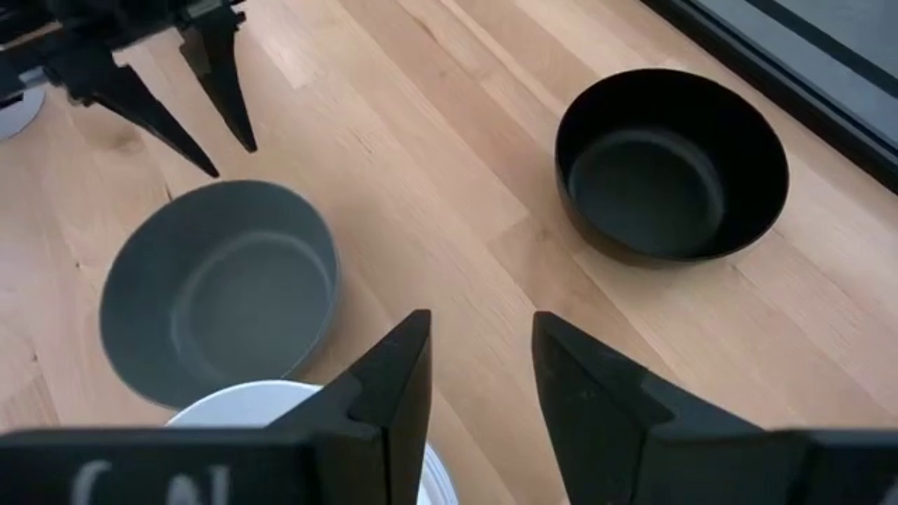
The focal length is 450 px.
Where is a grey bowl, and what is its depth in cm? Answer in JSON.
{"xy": [219, 302], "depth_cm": 35.8}
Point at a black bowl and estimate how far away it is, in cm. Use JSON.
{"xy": [671, 166], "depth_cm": 38.0}
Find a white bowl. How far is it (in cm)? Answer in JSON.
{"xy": [250, 404], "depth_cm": 21.4}
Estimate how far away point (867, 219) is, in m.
0.354
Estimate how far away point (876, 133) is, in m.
0.372
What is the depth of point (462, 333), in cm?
33.9
